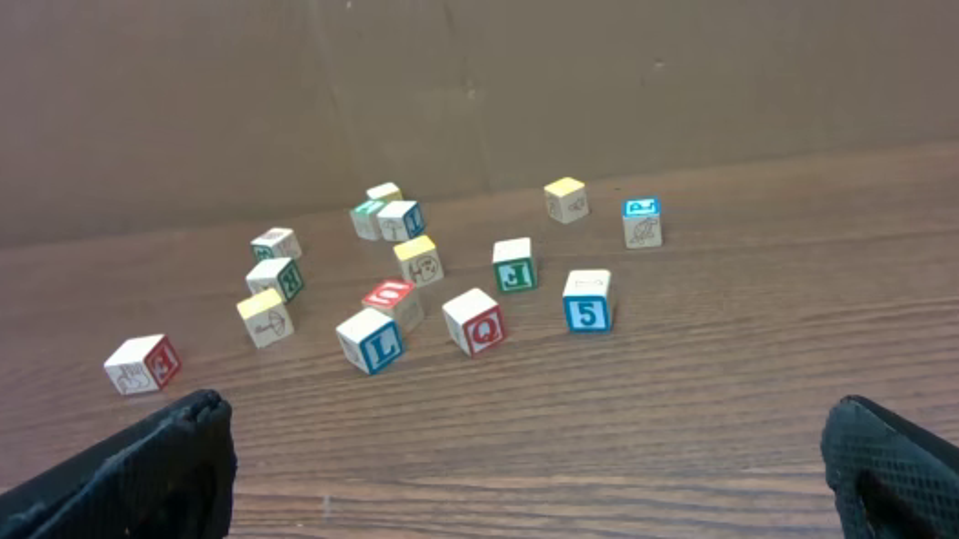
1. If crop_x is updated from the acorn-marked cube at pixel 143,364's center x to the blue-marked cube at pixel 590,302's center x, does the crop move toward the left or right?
Right.
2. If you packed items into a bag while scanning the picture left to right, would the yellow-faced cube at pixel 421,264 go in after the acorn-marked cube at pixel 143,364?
Yes.
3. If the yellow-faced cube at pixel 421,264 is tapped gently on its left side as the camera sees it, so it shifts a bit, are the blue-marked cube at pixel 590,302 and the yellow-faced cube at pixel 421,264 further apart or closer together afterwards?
Closer together.
